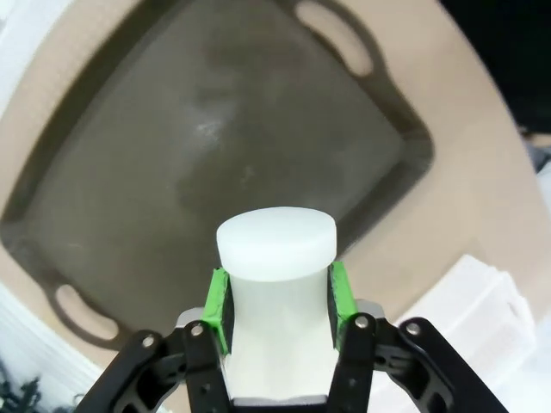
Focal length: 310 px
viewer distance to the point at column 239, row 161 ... 10.7 inches
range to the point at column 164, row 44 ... 9.1 inches
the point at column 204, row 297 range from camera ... 12.3 inches
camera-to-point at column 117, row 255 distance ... 11.4 inches
